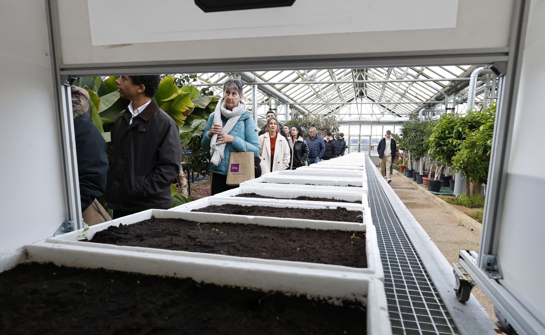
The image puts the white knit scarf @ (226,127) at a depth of two hundred sixty-four centimetres.
